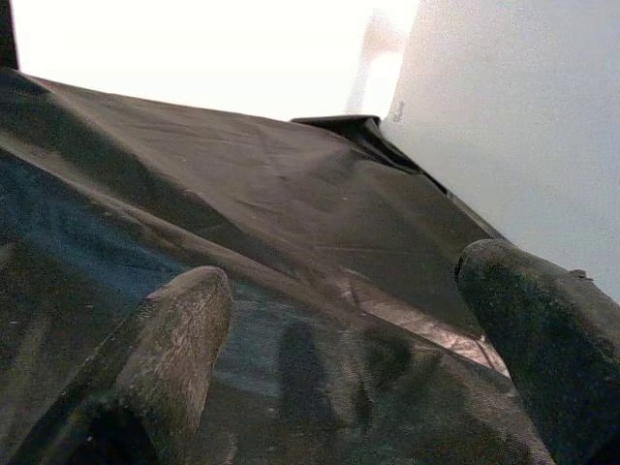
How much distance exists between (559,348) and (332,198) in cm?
28.1

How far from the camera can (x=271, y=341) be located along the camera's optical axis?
0.153m

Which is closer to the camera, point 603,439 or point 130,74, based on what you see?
point 603,439

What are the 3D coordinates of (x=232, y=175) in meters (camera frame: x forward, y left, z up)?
(0.328, 0.070, 0.047)

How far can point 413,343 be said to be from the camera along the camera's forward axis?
0.166m

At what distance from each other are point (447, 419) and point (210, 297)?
103mm

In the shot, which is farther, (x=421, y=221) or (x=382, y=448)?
(x=421, y=221)

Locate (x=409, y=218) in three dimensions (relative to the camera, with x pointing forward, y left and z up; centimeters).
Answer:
(33.7, -8.0, 1.2)

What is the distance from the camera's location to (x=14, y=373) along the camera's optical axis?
0.120 meters

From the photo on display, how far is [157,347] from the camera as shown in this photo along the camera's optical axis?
0.065 metres

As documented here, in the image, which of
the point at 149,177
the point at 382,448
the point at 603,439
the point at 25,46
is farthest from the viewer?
the point at 25,46

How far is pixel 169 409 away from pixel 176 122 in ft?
1.362

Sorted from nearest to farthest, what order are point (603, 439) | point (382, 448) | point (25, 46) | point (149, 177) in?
1. point (603, 439)
2. point (382, 448)
3. point (149, 177)
4. point (25, 46)

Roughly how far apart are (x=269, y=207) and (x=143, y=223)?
10.7 cm

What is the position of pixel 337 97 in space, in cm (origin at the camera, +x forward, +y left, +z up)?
(61.4, -3.3, 21.1)

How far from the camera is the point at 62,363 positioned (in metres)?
0.130

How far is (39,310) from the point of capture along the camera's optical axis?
0.146 meters

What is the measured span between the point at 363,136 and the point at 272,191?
26.4 centimetres

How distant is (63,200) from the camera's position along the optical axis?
0.189 m

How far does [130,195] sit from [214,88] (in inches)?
14.72

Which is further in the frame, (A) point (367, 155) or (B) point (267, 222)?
(A) point (367, 155)

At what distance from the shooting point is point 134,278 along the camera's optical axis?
167mm

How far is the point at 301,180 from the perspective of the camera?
1.182 feet
